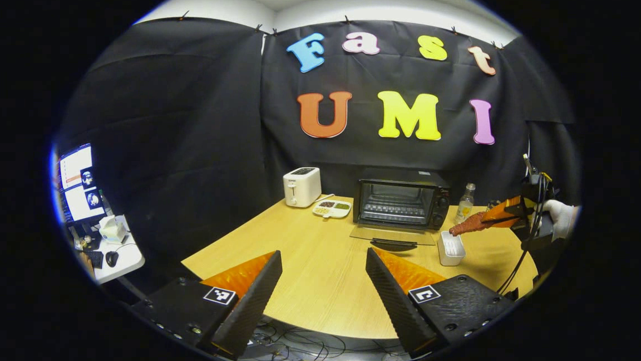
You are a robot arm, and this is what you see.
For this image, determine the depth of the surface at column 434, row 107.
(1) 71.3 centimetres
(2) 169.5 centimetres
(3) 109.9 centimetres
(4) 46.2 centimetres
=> (1)
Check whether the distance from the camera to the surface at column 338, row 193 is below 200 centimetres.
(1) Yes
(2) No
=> (1)
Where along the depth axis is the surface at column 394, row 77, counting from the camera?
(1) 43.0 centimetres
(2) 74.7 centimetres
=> (2)
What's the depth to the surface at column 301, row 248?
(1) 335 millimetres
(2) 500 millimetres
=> (2)
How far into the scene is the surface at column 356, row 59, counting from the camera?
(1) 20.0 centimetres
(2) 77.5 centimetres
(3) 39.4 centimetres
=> (2)
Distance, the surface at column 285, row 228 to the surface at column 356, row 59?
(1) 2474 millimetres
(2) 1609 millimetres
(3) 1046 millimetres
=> (3)
